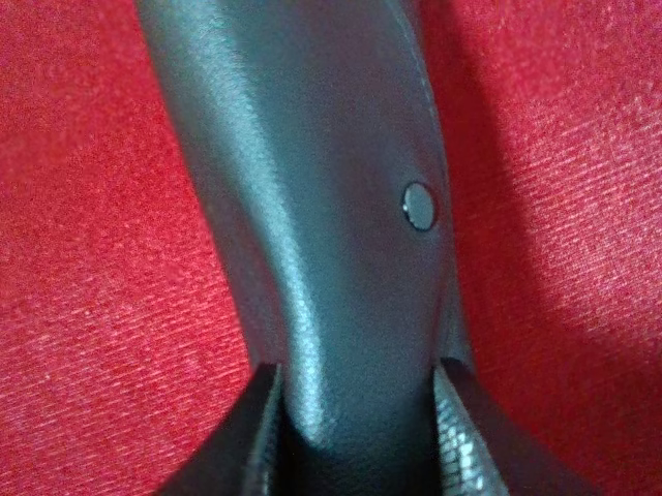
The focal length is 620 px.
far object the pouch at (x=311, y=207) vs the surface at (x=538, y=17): the surface at (x=538, y=17)
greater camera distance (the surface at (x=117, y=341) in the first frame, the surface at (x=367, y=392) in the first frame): the surface at (x=117, y=341) in the first frame
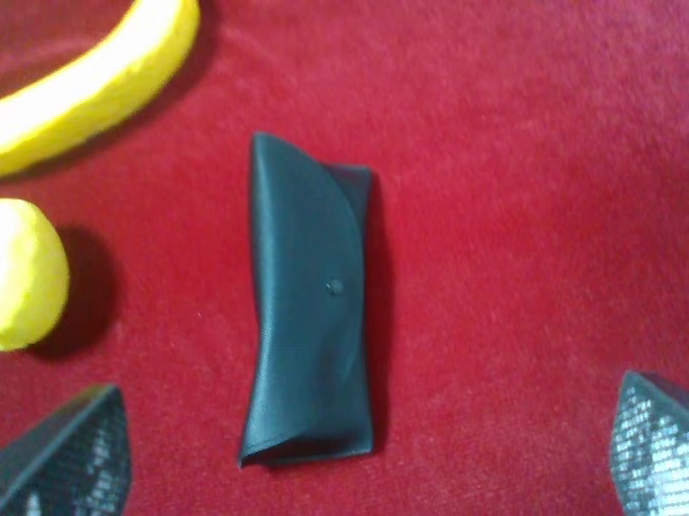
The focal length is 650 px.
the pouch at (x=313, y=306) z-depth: 33.3 cm
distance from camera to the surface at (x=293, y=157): 35.7 cm
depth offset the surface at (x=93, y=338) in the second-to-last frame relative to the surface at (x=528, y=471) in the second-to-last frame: 9.7 cm
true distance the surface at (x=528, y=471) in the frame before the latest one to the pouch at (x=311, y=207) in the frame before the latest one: 5.2 cm
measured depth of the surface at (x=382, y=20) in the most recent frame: 42.0 cm
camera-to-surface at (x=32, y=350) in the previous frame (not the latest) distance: 18.4 cm
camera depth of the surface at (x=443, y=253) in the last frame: 37.1 cm
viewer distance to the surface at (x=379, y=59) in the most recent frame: 41.2 cm
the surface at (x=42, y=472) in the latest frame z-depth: 9.0 cm
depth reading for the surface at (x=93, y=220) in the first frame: 18.2 cm
